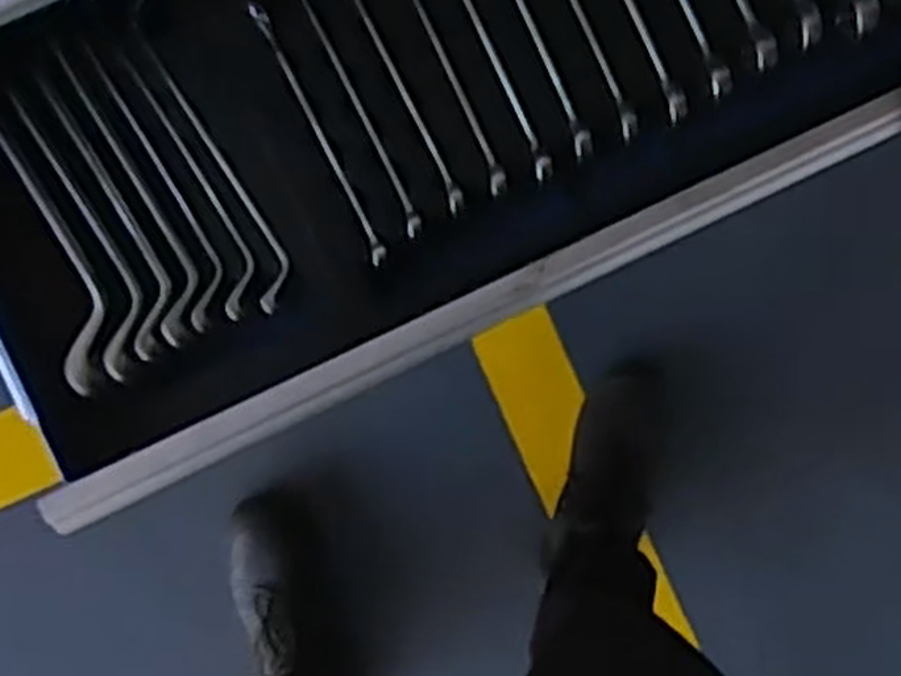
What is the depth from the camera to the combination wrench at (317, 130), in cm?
51.8
